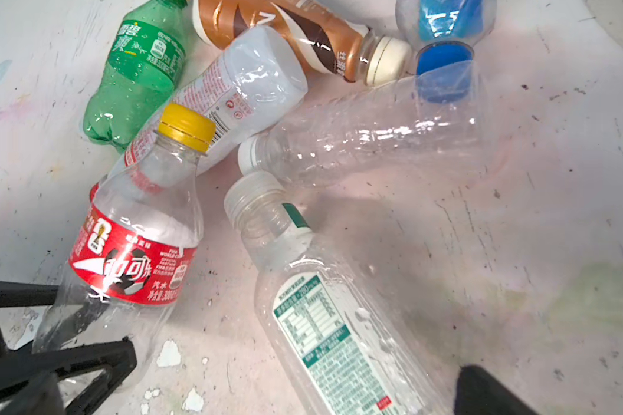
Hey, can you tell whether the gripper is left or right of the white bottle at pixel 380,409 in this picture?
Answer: Left.
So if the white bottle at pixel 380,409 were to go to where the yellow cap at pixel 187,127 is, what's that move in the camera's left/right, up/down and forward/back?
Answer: 8.9 cm to the left, then 11.6 cm up, then 4.2 cm forward.
